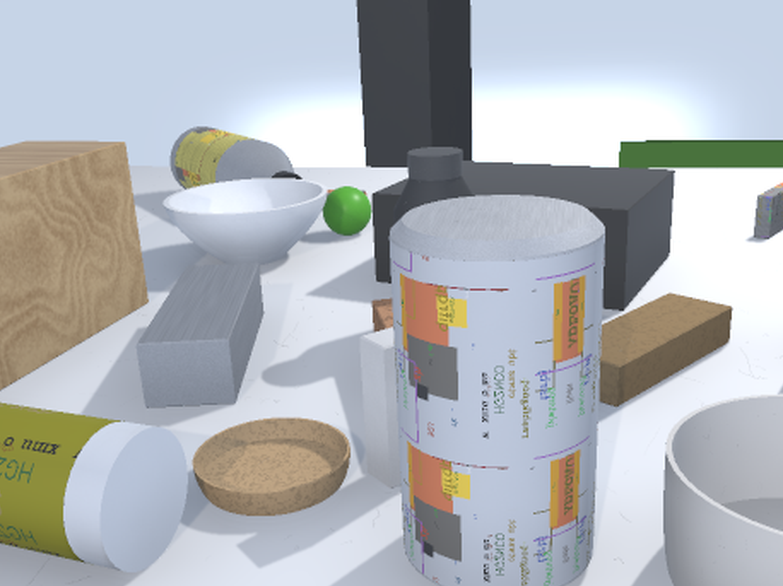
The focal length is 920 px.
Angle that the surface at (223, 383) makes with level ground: 89°
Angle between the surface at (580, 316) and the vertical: 0°
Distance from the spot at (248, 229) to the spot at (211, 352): 209 millimetres
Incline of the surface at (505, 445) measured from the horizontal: 90°
